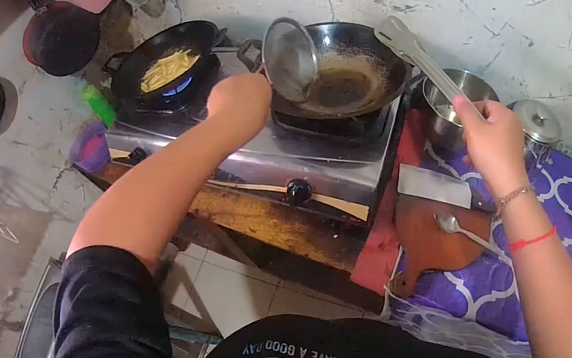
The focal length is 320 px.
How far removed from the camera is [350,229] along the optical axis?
620 mm

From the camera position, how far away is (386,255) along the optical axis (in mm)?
577

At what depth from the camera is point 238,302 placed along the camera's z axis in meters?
1.410

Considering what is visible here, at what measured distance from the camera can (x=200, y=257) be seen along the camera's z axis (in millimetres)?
1592

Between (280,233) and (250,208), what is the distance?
9.0cm

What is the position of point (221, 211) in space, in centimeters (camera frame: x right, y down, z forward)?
(-14.3, 6.9, 70.6)

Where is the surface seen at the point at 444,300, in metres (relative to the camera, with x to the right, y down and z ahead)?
(0.294, 0.215, 0.516)

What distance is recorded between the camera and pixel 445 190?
60.3 centimetres

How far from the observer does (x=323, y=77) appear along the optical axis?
650mm

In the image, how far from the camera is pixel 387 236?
59.5 centimetres

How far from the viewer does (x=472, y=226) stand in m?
0.554

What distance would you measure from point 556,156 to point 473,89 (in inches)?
12.36

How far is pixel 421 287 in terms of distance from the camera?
1.750 ft

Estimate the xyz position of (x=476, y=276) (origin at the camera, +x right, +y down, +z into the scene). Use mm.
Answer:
(367, 173, 522)

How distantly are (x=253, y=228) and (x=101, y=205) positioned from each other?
1.413 ft
